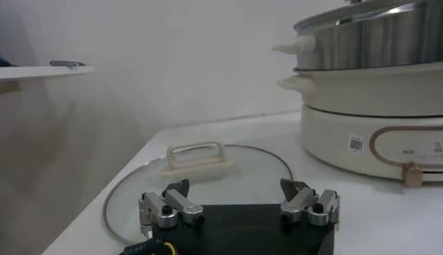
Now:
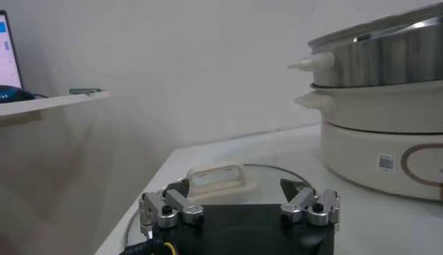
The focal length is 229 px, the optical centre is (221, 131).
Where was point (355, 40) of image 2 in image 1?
[337, 23]
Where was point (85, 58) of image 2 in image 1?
[68, 29]
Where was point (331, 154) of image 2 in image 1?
[308, 136]
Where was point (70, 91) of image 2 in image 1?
[51, 62]
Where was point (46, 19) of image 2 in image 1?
out of view
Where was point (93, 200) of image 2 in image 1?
[75, 177]
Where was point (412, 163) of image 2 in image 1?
[379, 145]
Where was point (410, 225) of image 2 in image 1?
[372, 201]
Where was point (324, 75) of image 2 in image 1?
[306, 58]
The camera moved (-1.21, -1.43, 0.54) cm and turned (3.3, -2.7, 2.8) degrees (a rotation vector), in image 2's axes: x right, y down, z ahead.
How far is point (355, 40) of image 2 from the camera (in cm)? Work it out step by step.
Same point in image 1: (337, 23)
Lens distortion: small
With the camera's turn undone = (337, 23) rotated by (-3.3, 2.7, -2.8) degrees = (342, 31)
Shift in x = 342 - 355 = -13 px
Pixels from centre = 342 - 221 = 121 px
Depth = (focal length × move right - pixels from centre × move ahead) / shift = (229 × (-1.21) - 121 × 0.54) / (-13) = (-277.09 - 65.34) / (-13) = -342.43 / (-13) = 26.3 cm
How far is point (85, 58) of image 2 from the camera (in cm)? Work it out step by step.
Same point in image 1: (68, 29)
Lens distortion: small
With the camera's turn undone = (68, 29) rotated by (-3.3, 2.7, -2.8) degrees = (82, 54)
Shift in y = 54 - 58 = -4 px, too small to triangulate
Depth by eye ≈ 69.2 cm
